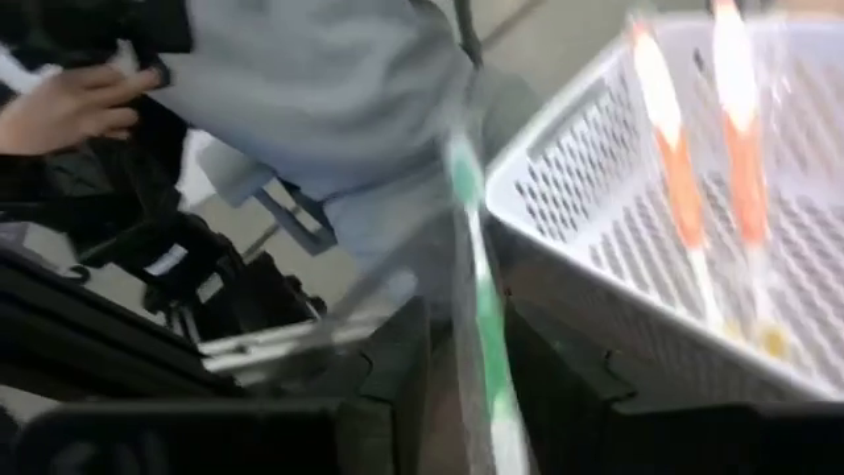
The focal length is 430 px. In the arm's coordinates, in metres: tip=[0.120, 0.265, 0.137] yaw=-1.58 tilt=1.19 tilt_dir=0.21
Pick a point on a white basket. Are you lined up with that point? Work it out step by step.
White basket: at (575, 185)
Going straight down, the gripper lands at: (586, 462)
Gap right in the picture ~ 0.039 m, ignoring height (the point only appears left of the landing spot because of the viewpoint)
Gap up in the picture ~ 0.132 m
Picture right, in the arm's axes = (cos(yaw), sin(yaw)) = (cos(-1.58), sin(-1.58)) = (-0.009, -1.000)
Picture up, in the arm's axes = (-sin(yaw), cos(yaw)) = (1.000, -0.009)
Move = gap right * picture right + gap up * picture up = 0.039 * (-0.009, -1.000) + 0.132 * (1.000, -0.009) = (0.132, -0.040) m
New position = tip + move = (0.120, 0.265) + (0.132, -0.040) = (0.252, 0.225) m
Distance to move = sqrt(0.132**2 + (-0.040)**2) = 0.138 m
Lined up (within 0.02 m)? 0.138 >= 0.02, so no
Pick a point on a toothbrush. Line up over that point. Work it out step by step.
Toothbrush: at (731, 40)
Going straight down, the gripper lands at: (586, 462)
Gap right in the picture ~ 0.129 m
Gap up in the picture ~ 0.148 m
Picture right, in the arm's axes = (cos(yaw), sin(yaw)) = (cos(-1.58), sin(-1.58)) = (-0.009, -1.000)
Picture up, in the arm's axes = (-sin(yaw), cos(yaw)) = (1.000, -0.009)
Move = gap right * picture right + gap up * picture up = 0.129 * (-0.009, -1.000) + 0.148 * (1.000, -0.009) = (0.147, -0.130) m
New position = tip + move = (0.120, 0.265) + (0.147, -0.130) = (0.267, 0.135) m
Distance to move = sqrt(0.147**2 + (-0.130)**2) = 0.196 m
Lined up before the move (within 0.02 m)? 0.196 >= 0.02, so no
